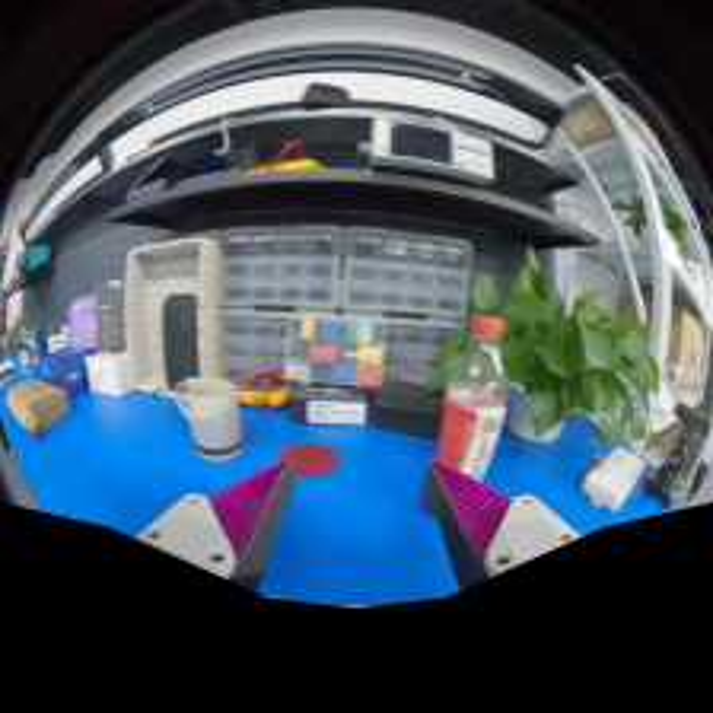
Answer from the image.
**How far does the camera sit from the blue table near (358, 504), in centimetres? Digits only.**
30.7

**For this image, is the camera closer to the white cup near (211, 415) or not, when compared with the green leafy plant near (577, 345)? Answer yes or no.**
no

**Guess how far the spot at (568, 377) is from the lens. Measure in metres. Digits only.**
0.305

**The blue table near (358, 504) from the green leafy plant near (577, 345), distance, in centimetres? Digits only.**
33.5

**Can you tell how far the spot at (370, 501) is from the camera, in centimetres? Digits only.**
31.2

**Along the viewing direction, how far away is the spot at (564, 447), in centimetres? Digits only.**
40.4

